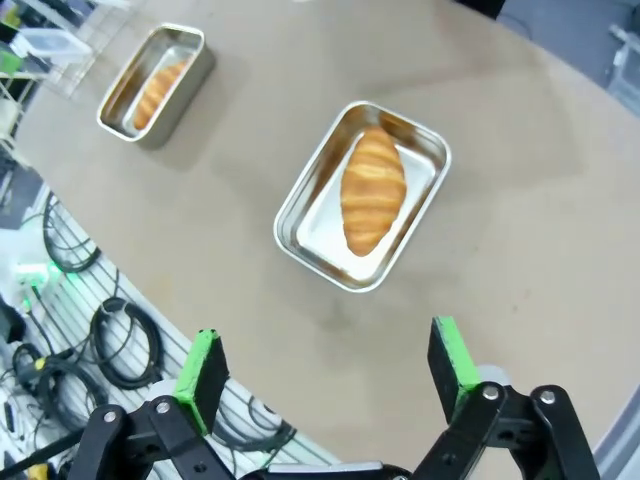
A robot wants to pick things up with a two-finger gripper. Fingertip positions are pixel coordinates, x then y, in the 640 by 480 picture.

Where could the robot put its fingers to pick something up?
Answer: [[334, 181], [404, 220]]

